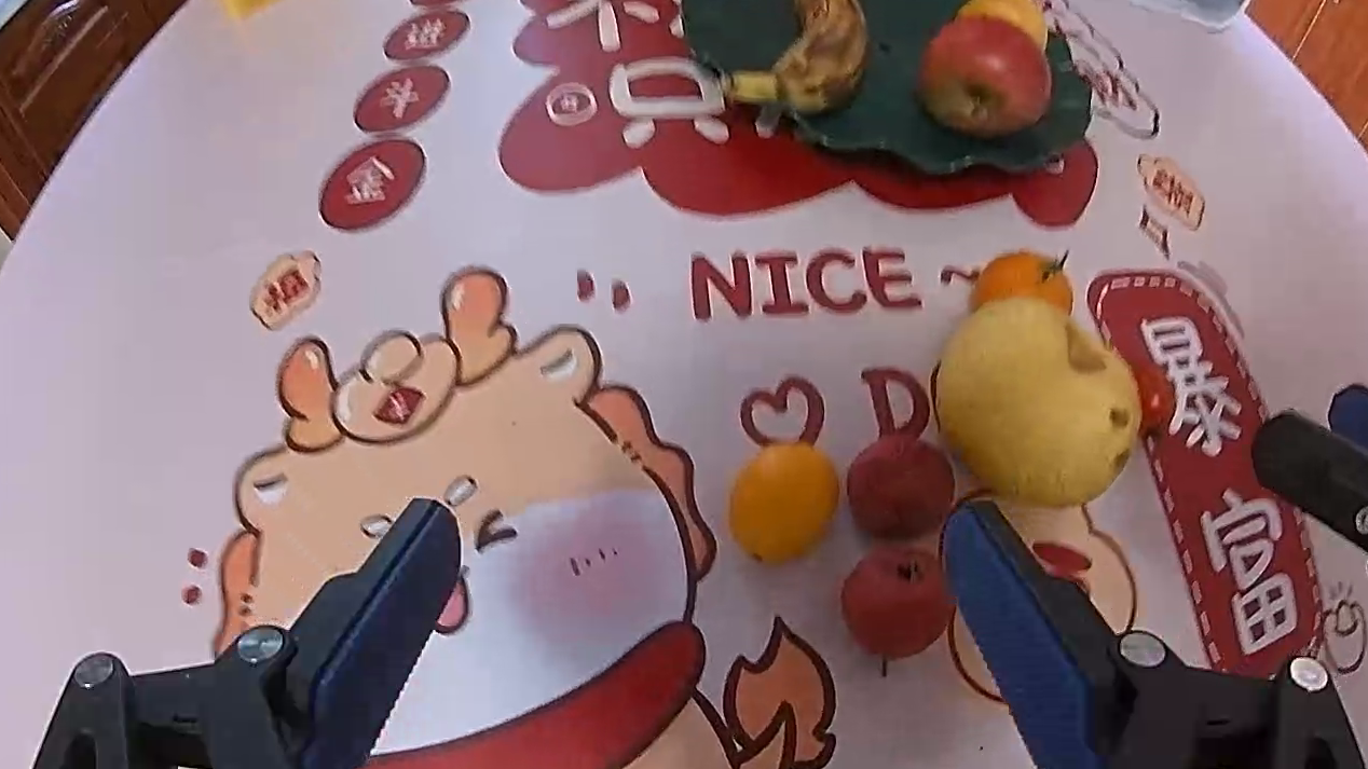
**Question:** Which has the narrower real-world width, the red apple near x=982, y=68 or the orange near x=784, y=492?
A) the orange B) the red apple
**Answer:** A

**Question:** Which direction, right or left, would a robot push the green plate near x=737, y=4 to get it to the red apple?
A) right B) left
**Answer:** A

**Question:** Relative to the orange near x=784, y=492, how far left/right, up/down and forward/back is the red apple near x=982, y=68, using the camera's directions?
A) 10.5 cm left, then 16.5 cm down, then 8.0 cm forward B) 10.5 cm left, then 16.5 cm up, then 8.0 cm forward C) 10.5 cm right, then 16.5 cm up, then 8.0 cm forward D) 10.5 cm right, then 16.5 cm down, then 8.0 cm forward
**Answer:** C

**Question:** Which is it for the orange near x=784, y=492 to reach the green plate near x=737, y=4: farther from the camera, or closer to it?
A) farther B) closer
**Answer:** A

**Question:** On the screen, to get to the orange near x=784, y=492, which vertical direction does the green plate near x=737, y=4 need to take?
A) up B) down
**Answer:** B

